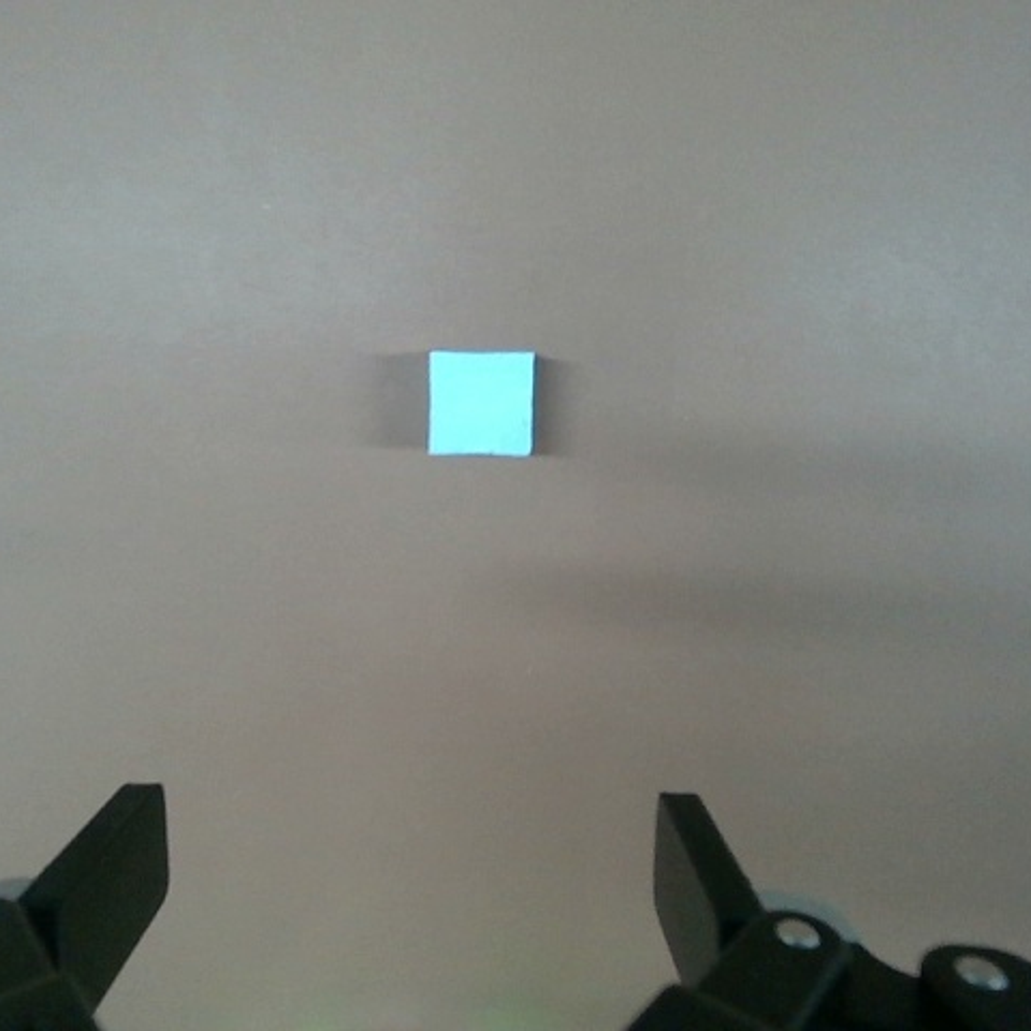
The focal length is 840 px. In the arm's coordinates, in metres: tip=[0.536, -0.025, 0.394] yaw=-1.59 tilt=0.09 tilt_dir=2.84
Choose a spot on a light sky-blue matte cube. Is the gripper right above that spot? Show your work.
Light sky-blue matte cube: at (480, 391)
Spot straight below the gripper: (463, 516)
Offset right in the image: about 0.013 m
Offset up in the image: about 0.081 m
Image right, in the arm's axes = (cos(yaw), sin(yaw)) = (cos(-1.59), sin(-1.59)) = (-0.019, -1.000)
Image up, in the arm's axes = (-sin(yaw), cos(yaw)) = (1.000, -0.019)
Move = offset right * image right + offset up * image up = 0.013 * (-0.019, -1.000) + 0.081 * (1.000, -0.019) = (0.081, -0.015) m
Goal = tip + move = (0.536, -0.025) + (0.081, -0.015) = (0.617, -0.040) m
Length of the move = sqrt(0.081^2 + (-0.015)^2) = 0.082 m
Lined up (within 0.02 m)? 0.082 >= 0.02, so no
